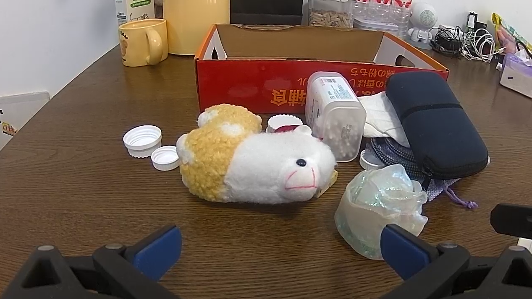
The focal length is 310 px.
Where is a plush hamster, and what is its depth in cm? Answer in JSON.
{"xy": [231, 162], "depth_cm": 22.1}
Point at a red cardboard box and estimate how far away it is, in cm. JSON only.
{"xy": [259, 69], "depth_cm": 34.9}
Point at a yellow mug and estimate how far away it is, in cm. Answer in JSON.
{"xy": [145, 37], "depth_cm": 51.1}
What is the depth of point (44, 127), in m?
0.345
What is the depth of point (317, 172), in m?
0.215
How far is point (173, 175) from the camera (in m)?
0.279
